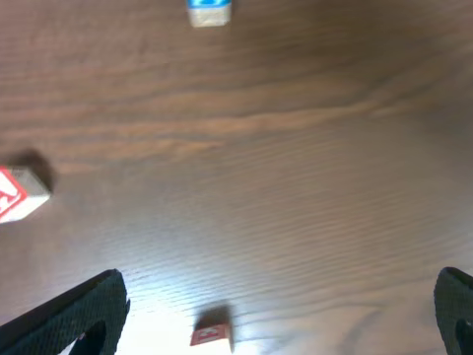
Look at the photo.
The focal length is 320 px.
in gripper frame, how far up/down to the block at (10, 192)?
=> 36 millimeters down
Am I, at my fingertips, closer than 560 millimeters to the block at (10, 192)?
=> Yes
